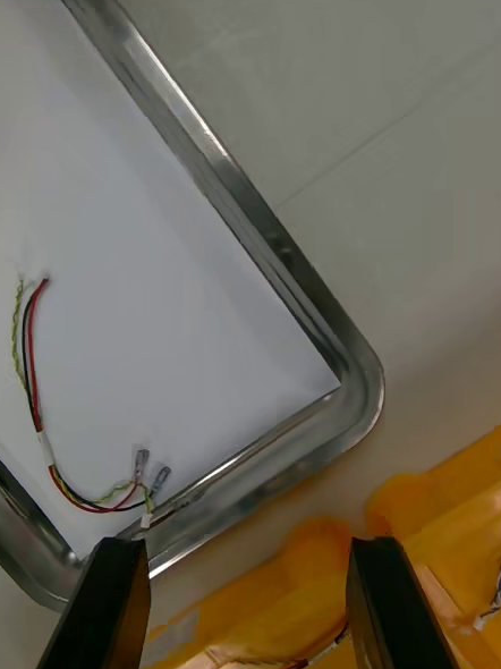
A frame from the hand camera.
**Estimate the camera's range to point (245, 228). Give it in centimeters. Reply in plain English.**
Point (245, 228) is at a depth of 26.0 centimetres.

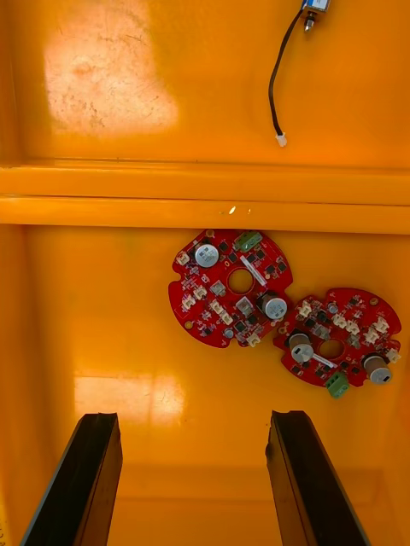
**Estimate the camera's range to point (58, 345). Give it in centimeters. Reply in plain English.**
Point (58, 345) is at a depth of 26.7 centimetres.

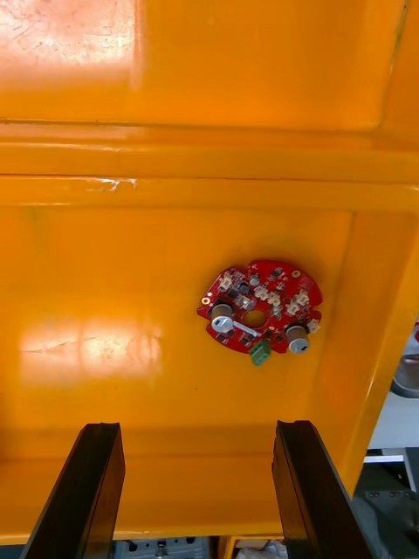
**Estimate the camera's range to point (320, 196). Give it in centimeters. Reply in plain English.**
Point (320, 196) is at a depth of 17.0 centimetres.

